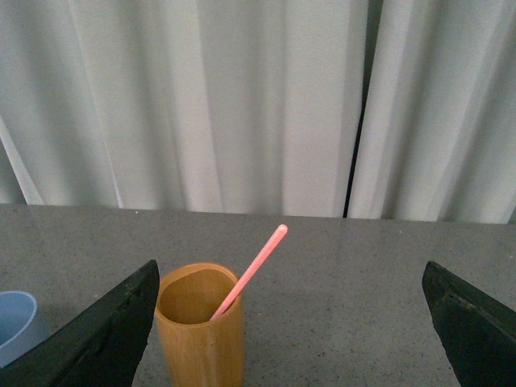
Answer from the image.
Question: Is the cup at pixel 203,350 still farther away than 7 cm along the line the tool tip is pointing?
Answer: yes

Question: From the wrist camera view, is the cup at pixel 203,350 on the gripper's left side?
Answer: yes

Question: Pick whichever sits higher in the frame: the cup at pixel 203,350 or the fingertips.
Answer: the fingertips

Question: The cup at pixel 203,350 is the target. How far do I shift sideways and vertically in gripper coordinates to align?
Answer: left: 5.5 cm and down: 17.7 cm

